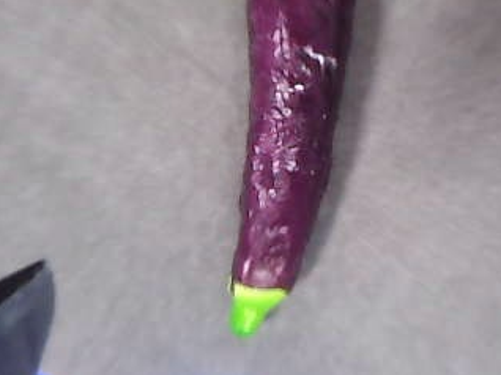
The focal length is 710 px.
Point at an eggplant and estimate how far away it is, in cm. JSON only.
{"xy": [300, 7], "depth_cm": 25.9}
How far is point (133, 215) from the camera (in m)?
0.311
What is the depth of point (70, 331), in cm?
32.1
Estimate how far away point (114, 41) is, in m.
0.304
